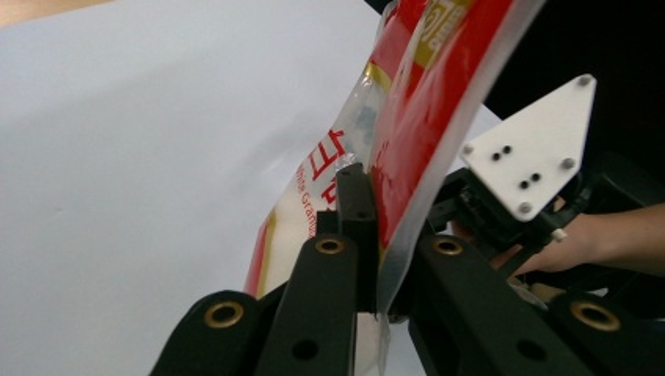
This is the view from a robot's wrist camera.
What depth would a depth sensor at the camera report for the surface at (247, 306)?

6.1 centimetres

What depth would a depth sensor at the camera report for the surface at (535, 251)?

22.4 centimetres

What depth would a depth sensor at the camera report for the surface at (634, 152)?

84.4 centimetres

